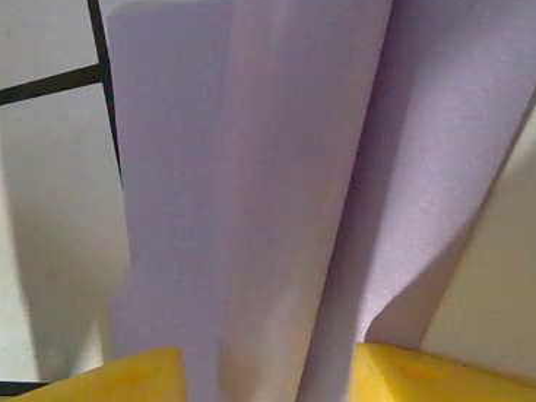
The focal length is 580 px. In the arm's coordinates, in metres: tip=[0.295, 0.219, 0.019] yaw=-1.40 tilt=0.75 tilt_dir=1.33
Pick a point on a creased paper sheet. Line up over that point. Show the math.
Creased paper sheet: at (244, 89)
Going straight down, the gripper lands at: (281, 366)
Gap right in the picture ≈ -0.005 m
Gap up in the picture ≈ 0.047 m
Picture right, in the arm's axes = (cos(yaw), sin(yaw)) = (cos(-1.40), sin(-1.40)) = (0.170, -0.985)
Picture up, in the arm's axes = (-sin(yaw), cos(yaw)) = (0.985, 0.170)
Move = gap right × picture right + gap up × picture up = -0.005 × (0.170, -0.985) + 0.047 × (0.985, 0.170) = (0.045, 0.013) m
Target = tip + move = (0.295, 0.219) + (0.045, 0.013) = (0.340, 0.232) m
Length of the move = √(0.045² + 0.013²) = 0.047 m
Lined up before moving (within 0.02 m)? 0.047 ≥ 0.02, so no
